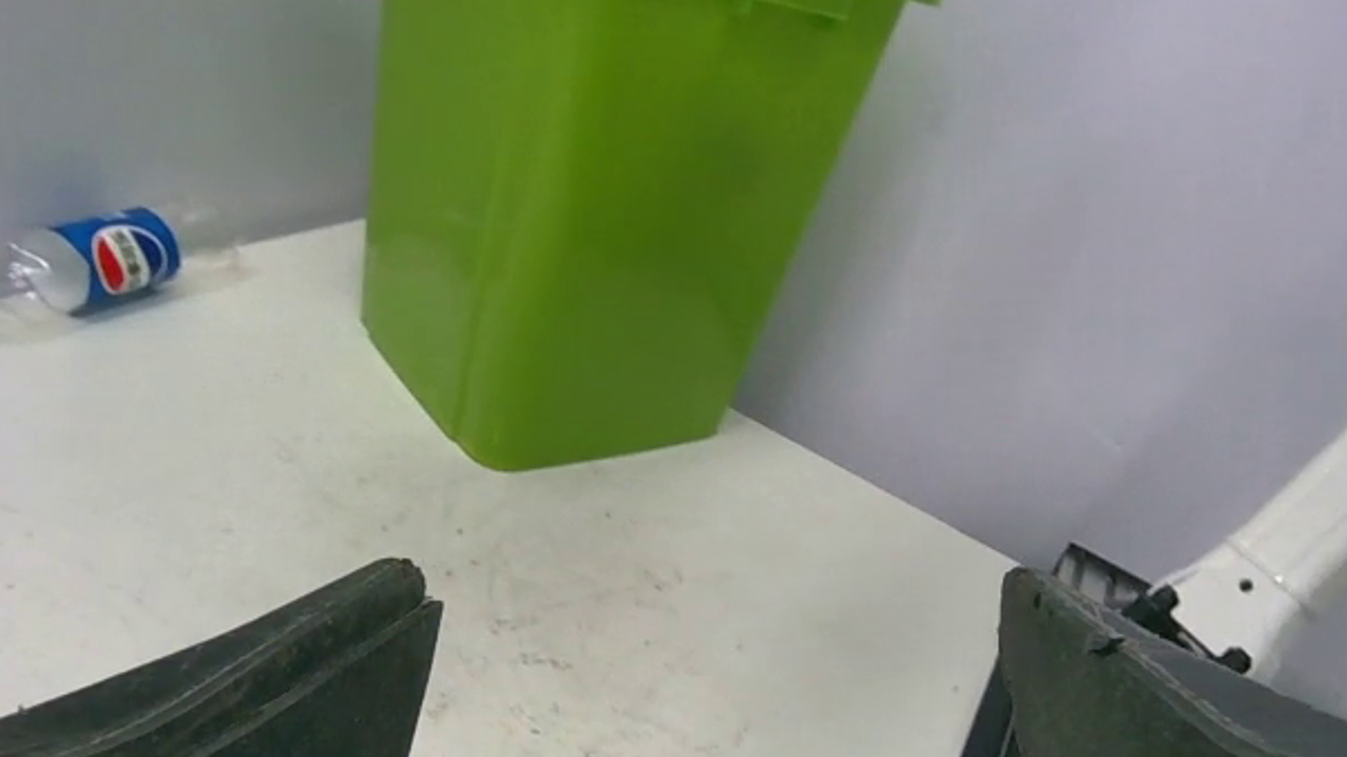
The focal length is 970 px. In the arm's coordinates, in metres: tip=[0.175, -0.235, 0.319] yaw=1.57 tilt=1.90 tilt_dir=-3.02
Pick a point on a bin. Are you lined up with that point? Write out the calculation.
Bin: at (626, 63)
Spot straight below the gripper: below the image
Offset right in the image ≈ -0.066 m
Offset up in the image ≈ 0.439 m
Image right, in the arm's axes = (cos(yaw), sin(yaw)) = (cos(1.57), sin(1.57)) = (0.001, 1.000)
Image up, in the arm's axes = (-sin(yaw), cos(yaw)) = (-1.000, 0.001)
Move = offset right * image right + offset up * image up = -0.066 * (0.001, 1.000) + 0.439 * (-1.000, 0.001) = (-0.439, -0.066) m
Target = tip + move = (0.175, -0.235) + (-0.439, -0.066) = (-0.264, -0.301) m
Distance to move = sqrt((-0.439)^2 + (-0.066)^2) = 0.444 m
Lined up (within 0.02 m)? 0.444 >= 0.02, so no
